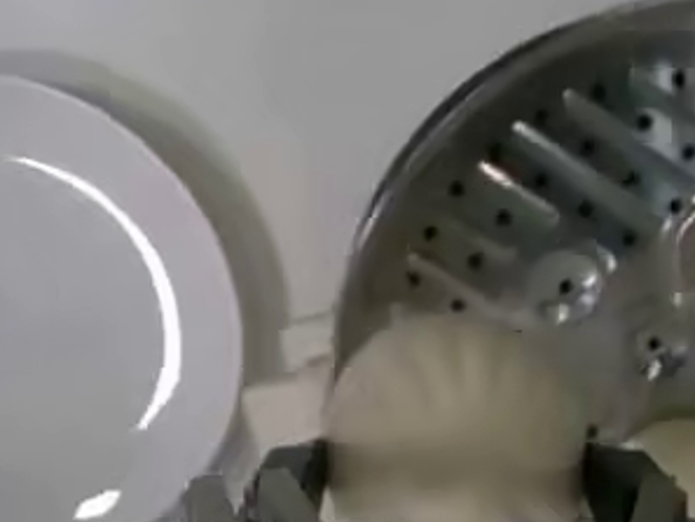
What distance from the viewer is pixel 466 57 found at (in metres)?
0.47

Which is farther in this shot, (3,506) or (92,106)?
(3,506)

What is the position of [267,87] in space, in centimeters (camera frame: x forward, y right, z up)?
(48.2, -4.8, 10.7)

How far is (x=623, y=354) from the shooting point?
0.35 meters

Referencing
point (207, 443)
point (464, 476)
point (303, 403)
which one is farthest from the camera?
point (207, 443)

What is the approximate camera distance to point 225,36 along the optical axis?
0.48 m

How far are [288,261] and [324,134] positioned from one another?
8.4 cm

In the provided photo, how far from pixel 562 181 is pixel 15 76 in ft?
1.13

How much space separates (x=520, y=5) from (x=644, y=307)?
0.703 ft

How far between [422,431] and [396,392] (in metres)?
0.01

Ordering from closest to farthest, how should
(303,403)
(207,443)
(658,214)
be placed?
(303,403) → (658,214) → (207,443)

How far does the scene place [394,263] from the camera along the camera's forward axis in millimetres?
349

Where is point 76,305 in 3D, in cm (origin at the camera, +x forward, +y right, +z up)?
(51.5, -17.5, -2.9)

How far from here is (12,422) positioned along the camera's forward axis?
1.760 ft

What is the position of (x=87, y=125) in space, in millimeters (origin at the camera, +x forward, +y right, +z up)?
(474, -153, 81)

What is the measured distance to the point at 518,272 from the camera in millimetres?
348

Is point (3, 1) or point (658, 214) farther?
point (3, 1)

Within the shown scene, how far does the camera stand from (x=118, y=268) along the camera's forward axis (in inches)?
19.92

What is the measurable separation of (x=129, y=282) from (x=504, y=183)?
0.27 metres

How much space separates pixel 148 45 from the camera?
0.48 meters

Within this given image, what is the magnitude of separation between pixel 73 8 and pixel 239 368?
241 mm

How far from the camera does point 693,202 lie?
334 millimetres

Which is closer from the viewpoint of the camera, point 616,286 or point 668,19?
point 668,19
